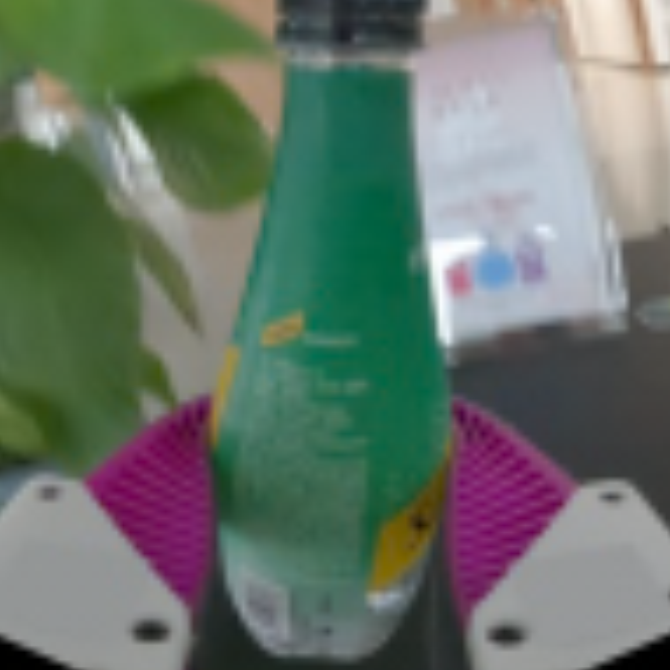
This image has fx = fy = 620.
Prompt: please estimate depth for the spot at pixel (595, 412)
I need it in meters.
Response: About 0.452 meters

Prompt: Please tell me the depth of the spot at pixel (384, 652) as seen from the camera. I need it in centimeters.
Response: About 29.5 centimeters

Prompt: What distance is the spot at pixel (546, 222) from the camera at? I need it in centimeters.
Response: About 56.4 centimeters

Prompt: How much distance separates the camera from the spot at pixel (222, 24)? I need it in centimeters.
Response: About 37.0 centimeters

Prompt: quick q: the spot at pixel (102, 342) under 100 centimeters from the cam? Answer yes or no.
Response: Yes

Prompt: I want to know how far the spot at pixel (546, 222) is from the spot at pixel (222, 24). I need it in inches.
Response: About 14.0 inches

